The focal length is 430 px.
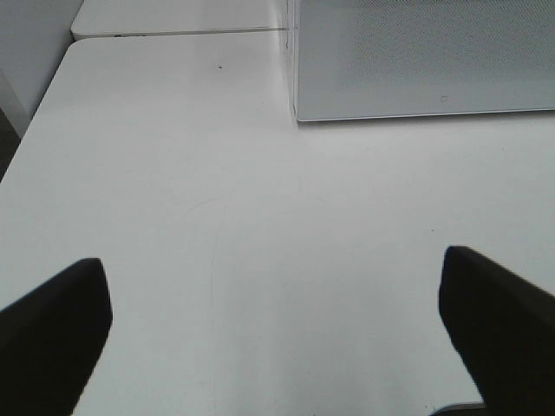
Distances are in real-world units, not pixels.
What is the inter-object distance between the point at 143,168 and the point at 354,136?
0.827 feet

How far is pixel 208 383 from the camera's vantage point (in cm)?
33.3

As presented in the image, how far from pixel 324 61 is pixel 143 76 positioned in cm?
30.3

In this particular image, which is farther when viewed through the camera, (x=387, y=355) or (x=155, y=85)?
(x=155, y=85)

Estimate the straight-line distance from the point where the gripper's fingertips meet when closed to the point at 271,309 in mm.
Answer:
262

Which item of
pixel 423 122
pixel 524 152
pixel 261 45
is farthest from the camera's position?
pixel 261 45

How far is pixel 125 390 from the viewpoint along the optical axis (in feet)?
1.090

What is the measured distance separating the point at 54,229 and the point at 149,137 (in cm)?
15.7

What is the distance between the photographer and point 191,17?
74.4 centimetres

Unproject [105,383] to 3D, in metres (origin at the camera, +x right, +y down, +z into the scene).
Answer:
(-0.133, 0.151, 0.336)

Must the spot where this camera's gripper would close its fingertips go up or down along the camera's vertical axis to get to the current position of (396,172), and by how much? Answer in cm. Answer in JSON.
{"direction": "up", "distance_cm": 5.0}

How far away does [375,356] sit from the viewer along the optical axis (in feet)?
1.121

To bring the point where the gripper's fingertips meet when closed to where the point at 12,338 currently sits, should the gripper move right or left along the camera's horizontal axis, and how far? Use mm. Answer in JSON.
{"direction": "left", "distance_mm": 49}

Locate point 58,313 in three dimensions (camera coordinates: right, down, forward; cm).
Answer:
(-4.8, 2.7, 9.6)

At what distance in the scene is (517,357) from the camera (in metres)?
0.089

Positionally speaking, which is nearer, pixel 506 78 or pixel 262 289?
pixel 262 289

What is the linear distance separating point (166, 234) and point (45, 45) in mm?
410

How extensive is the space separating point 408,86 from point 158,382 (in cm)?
39.1

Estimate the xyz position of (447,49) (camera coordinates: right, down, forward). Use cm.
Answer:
(18.0, -14.7, 45.5)

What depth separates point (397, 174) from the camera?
0.470 meters

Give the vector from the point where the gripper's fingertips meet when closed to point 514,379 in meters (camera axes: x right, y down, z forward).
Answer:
(0.050, 0.008, -0.030)

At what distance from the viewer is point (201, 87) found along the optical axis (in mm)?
602

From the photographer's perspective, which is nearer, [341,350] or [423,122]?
[341,350]

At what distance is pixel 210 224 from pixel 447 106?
1.017 feet

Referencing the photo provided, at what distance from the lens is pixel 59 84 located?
62.6cm

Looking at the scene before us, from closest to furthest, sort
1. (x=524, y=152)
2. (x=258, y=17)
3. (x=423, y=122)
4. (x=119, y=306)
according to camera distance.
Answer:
(x=119, y=306) < (x=524, y=152) < (x=423, y=122) < (x=258, y=17)

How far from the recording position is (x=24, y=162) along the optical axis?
51.5 centimetres
